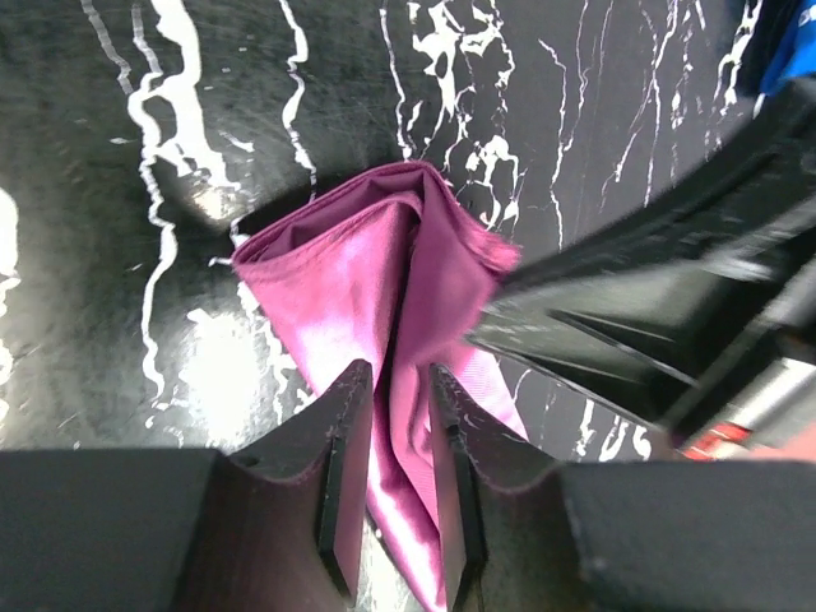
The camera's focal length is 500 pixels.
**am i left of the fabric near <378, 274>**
nope

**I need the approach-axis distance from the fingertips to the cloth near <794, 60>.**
22.7 cm

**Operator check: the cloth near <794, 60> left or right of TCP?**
right

